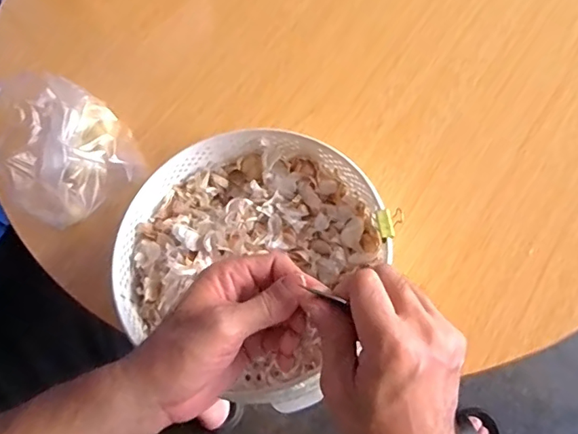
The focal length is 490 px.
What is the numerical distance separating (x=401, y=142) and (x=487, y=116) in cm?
9.8

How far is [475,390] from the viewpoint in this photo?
90.3 centimetres

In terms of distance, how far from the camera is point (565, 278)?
17.23 inches

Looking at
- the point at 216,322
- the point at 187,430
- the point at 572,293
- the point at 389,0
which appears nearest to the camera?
the point at 216,322

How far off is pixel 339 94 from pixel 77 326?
381mm

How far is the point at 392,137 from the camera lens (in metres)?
0.513

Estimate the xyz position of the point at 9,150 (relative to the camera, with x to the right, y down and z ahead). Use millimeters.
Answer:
(-294, -70, 526)

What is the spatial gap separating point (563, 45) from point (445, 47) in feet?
0.438

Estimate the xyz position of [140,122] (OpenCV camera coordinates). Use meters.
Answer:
(-0.168, -0.107, 0.558)

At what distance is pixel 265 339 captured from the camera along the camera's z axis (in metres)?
0.345

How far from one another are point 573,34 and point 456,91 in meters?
0.165

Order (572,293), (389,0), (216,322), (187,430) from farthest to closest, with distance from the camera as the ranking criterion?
1. (187,430)
2. (389,0)
3. (572,293)
4. (216,322)

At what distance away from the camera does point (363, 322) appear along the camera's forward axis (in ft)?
0.895

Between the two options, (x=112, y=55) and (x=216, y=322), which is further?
(x=112, y=55)

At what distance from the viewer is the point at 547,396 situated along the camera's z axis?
0.861 meters

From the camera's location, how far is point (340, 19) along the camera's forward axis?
1.941 feet

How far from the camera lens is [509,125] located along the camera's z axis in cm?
50.3

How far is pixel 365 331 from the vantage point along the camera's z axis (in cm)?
27.2

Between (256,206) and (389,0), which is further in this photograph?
(389,0)

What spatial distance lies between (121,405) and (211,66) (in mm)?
412

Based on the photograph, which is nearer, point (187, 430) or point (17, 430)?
point (17, 430)

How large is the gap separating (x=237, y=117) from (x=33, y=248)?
0.249m

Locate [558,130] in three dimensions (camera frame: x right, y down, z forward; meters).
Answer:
(0.283, -0.091, 0.497)
